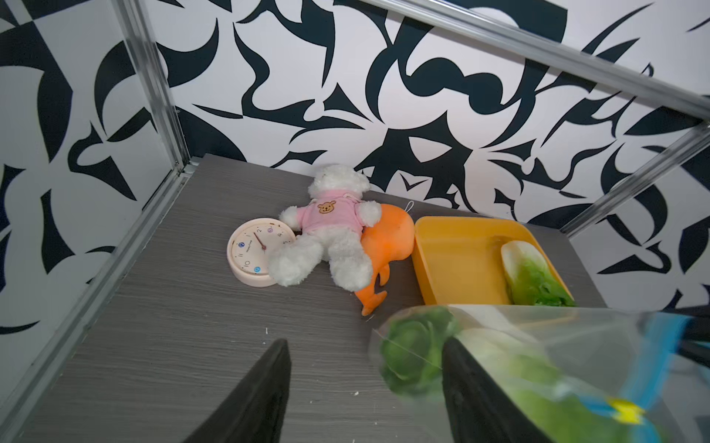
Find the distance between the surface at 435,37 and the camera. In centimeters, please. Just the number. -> 44.7
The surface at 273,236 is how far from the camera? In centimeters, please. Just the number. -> 48.4
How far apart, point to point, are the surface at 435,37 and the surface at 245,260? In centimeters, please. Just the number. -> 50.8
